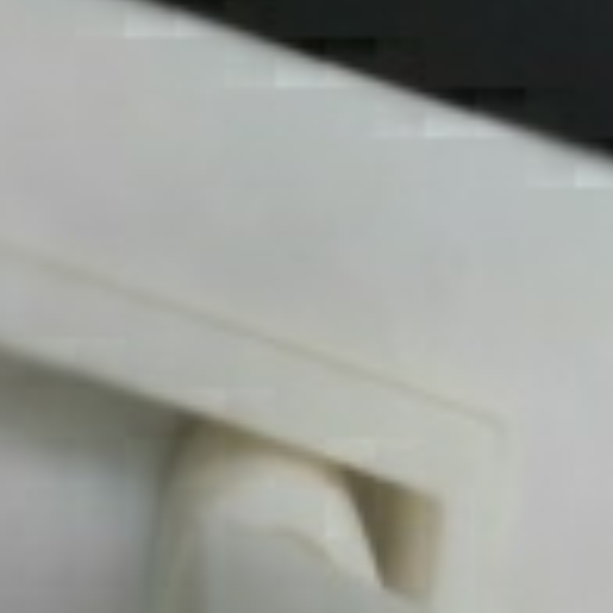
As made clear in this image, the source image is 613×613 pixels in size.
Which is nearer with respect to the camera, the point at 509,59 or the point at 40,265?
the point at 40,265

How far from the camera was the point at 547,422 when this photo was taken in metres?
0.128

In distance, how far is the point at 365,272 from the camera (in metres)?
0.124

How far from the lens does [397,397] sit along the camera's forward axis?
12.5cm

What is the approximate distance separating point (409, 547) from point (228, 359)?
0.028 meters

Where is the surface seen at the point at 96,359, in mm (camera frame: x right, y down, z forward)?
(-26, 4, 120)

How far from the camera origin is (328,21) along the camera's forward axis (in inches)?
5.88

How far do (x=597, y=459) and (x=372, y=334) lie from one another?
0.099 feet

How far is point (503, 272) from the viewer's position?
126 mm

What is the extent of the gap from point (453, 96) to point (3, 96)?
2.71 inches

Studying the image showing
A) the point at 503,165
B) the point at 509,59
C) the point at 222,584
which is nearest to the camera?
the point at 222,584

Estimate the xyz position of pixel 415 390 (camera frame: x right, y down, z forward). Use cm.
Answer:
(1.4, 0.6, 12.6)

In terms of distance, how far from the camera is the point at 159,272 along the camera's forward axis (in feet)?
0.396

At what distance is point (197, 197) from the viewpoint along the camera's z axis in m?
0.120

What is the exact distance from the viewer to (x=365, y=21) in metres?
0.150

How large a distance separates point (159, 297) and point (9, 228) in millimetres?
19

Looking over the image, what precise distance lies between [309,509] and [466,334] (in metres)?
0.023

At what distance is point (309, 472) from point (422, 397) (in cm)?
1.5

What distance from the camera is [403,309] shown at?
4.91 inches

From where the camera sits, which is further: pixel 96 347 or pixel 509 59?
pixel 509 59

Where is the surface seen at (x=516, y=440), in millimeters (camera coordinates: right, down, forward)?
(26, 10, 128)

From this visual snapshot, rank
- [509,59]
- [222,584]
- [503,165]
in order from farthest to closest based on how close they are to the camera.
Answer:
[509,59]
[503,165]
[222,584]

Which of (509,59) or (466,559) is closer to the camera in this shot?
(466,559)
